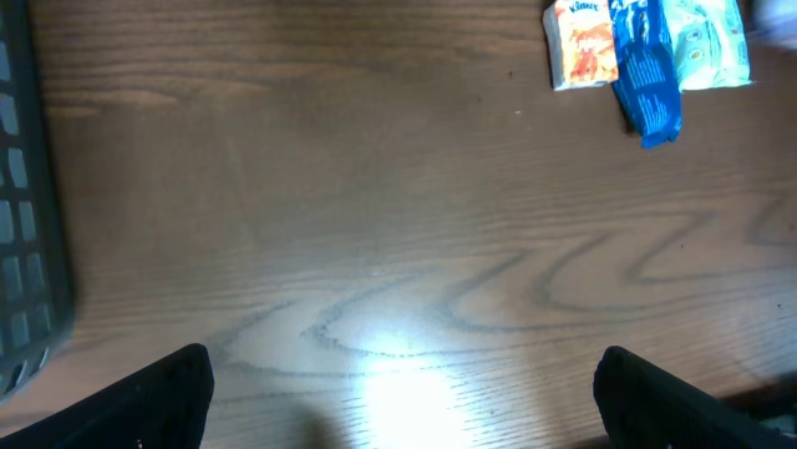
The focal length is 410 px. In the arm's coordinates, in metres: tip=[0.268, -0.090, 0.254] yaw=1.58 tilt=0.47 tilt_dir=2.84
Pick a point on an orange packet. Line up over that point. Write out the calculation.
Orange packet: pixel (577, 20)
Going straight down, the gripper lands at: (354, 259)
Gap right in the image ≈ 0.191 m
Gap up in the image ≈ 0.212 m
Image right, in the arm's axes = (cos(yaw), sin(yaw)) = (cos(1.58), sin(1.58)) = (-0.009, 1.000)
Image up, in the arm's axes = (-sin(yaw), cos(yaw)) = (-1.000, -0.009)
Move = gap right × image right + gap up × image up = 0.191 × (-0.009, 1.000) + 0.212 × (-1.000, -0.009) = (-0.214, 0.189) m
Goal = tip + move = (0.268, -0.090) + (-0.214, 0.189) = (0.054, 0.099) m
Distance to move = √((-0.214)² + 0.189²) = 0.286 m
Already lined up (within 0.02 m)? 0.286 ≥ 0.02, so no
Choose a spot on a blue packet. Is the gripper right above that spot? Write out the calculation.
Blue packet: pixel (645, 86)
Going straight down, the gripper lands at: (354, 259)
Gap right in the image ≈ 0.261 m
Gap up in the image ≈ 0.160 m
Image right, in the arm's axes = (cos(yaw), sin(yaw)) = (cos(1.58), sin(1.58)) = (-0.009, 1.000)
Image up, in the arm's axes = (-sin(yaw), cos(yaw)) = (-1.000, -0.009)
Move = gap right × image right + gap up × image up = 0.261 × (-0.009, 1.000) + 0.160 × (-1.000, -0.009) = (-0.162, 0.260) m
Goal = tip + move = (0.268, -0.090) + (-0.162, 0.260) = (0.106, 0.170) m
Distance to move = √((-0.162)² + 0.260²) = 0.306 m
Lined up (within 0.02 m)? 0.306 ≥ 0.02, so no
